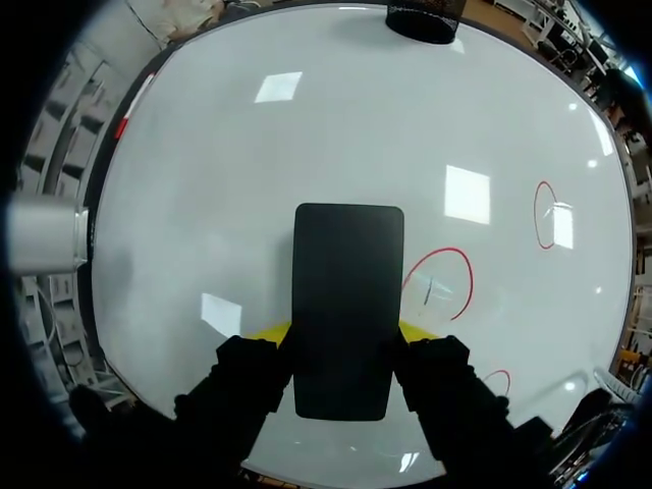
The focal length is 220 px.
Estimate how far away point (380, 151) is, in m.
0.129
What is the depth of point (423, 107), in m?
0.128
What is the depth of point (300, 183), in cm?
13.2
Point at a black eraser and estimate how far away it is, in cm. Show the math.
Location: (346, 306)
Edge pixels: (291, 309), (398, 315)
Span in pixels = sqrt((398 - 291)**2 + (315 - 309)**2) = 107 px
Real span ~ 4.7 cm
Depth = focal length * real span / span in pixels = 220 * 4.7 / 107 = 9.7 cm
